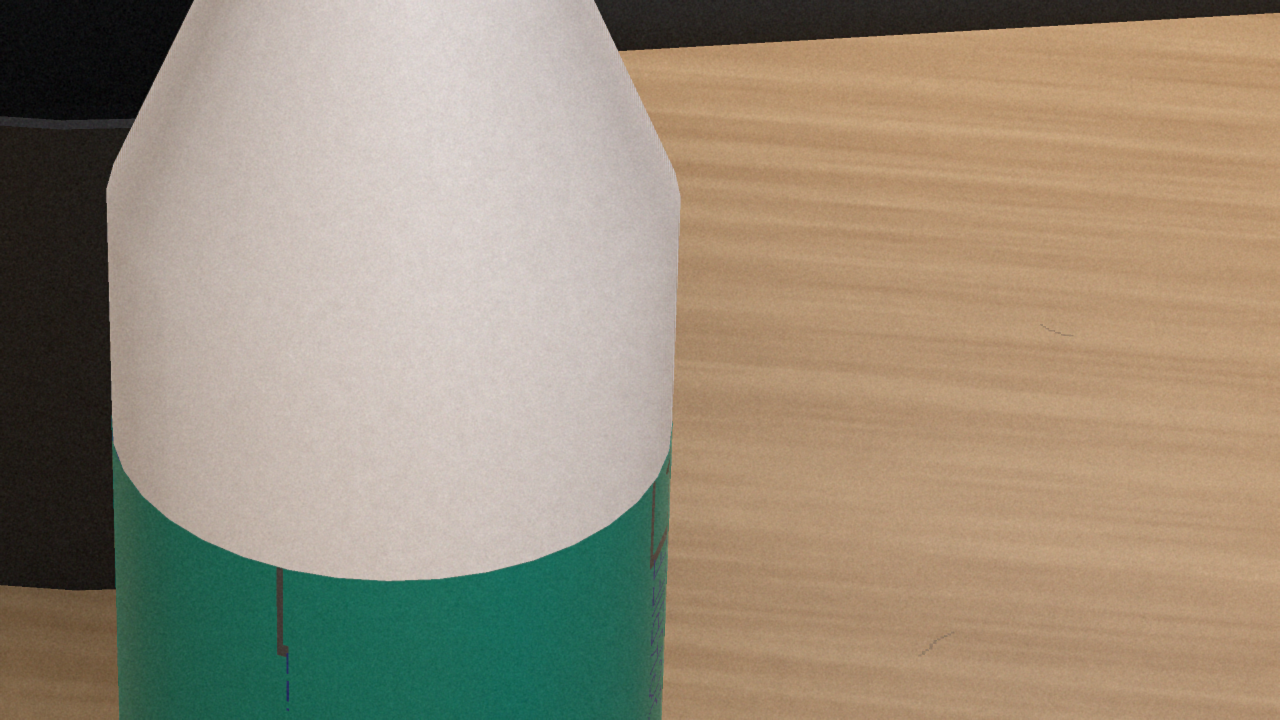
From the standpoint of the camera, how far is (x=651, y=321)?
2.465 ft

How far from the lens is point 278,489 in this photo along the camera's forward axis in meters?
0.742

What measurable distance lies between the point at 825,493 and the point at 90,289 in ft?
0.484

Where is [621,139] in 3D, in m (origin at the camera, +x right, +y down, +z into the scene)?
(-0.002, -0.029, 0.743)

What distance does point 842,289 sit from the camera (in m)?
1.094

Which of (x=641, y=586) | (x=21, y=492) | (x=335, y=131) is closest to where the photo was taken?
(x=335, y=131)

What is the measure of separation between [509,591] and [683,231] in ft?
1.190

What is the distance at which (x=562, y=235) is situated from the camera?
0.733 meters

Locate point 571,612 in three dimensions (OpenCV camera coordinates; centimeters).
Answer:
(-0.9, 3.4, 76.1)

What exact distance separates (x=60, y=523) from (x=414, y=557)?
0.852 feet

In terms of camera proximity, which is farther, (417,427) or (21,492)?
(21,492)

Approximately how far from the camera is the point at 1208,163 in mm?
1137

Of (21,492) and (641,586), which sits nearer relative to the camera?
(641,586)

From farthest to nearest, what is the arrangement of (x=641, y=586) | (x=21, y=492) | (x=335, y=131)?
(x=21, y=492) → (x=641, y=586) → (x=335, y=131)

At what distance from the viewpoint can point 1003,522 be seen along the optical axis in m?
1.029

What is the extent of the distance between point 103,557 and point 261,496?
10.22 inches

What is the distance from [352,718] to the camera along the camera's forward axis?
2.491 ft

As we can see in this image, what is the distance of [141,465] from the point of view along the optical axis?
75.9 cm

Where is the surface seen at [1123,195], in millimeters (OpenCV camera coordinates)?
(95, -32, 1126)

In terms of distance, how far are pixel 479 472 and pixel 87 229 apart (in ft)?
0.770

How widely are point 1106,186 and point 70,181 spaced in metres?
0.255

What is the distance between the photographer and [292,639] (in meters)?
0.754

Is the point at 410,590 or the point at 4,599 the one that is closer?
the point at 410,590
